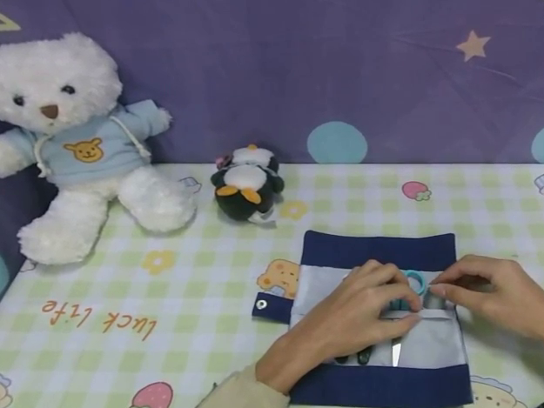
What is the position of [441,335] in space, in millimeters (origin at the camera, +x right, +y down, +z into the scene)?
(172, 150, 392)

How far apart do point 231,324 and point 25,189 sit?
1.135 ft

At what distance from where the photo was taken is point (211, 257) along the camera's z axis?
1.748ft

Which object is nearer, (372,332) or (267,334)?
(372,332)

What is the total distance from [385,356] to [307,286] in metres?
0.125

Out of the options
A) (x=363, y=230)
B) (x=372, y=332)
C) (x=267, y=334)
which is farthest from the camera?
(x=363, y=230)

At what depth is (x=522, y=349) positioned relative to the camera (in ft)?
1.226

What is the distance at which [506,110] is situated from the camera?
50.0cm

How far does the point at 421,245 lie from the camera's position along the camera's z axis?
469 mm

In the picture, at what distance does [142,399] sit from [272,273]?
0.636 ft

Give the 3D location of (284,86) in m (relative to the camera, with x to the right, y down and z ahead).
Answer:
(0.018, -0.161, 0.542)

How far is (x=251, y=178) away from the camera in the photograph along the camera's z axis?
53.2 cm

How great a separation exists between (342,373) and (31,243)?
1.255 ft

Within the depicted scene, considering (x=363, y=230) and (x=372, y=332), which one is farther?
(x=363, y=230)

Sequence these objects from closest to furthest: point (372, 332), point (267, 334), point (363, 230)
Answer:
point (372, 332), point (267, 334), point (363, 230)

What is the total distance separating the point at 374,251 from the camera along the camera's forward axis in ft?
1.577

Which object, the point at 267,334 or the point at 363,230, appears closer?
the point at 267,334

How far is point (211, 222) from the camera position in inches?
22.65

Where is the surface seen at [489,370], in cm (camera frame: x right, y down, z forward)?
(21.5, 18.5, 36.9)

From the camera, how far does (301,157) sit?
24.07 inches

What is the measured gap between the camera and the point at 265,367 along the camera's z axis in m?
0.369

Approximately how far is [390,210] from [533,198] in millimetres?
195

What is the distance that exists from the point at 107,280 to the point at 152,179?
149 mm
